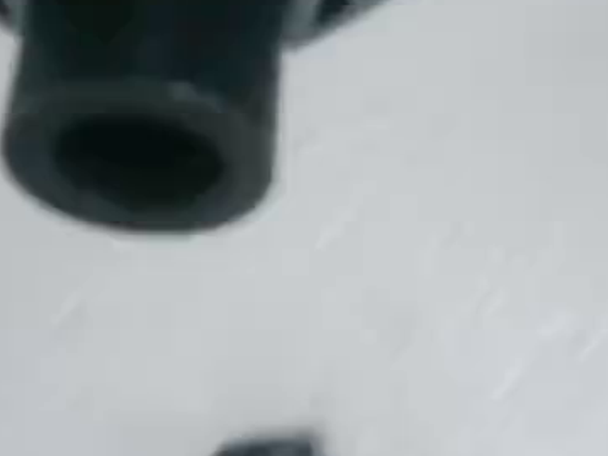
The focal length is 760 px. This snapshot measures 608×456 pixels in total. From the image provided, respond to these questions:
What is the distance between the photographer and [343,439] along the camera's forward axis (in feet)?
0.971

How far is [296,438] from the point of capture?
293mm

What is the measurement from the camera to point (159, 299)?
274mm

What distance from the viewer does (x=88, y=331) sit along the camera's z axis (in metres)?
0.275

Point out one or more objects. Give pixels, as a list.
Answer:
- black sleeve (144, 98)

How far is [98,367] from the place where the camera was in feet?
0.916

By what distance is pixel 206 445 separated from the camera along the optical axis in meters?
0.293
